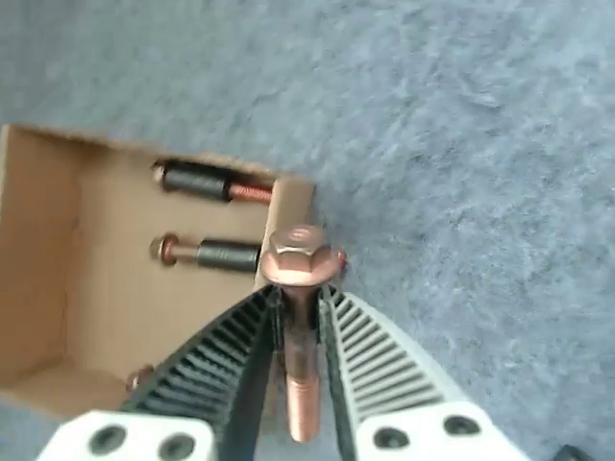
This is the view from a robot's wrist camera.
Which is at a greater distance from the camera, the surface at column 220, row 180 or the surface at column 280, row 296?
The surface at column 220, row 180.
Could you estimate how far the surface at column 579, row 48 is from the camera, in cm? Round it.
About 19 centimetres.
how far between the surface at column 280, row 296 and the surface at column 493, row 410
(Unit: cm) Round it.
About 15 centimetres.
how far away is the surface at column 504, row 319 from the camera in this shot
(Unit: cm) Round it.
About 21 centimetres.
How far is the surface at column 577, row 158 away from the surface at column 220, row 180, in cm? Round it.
About 17 centimetres.
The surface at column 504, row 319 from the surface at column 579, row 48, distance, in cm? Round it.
About 13 centimetres.
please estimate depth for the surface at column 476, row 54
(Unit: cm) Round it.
About 20 centimetres.
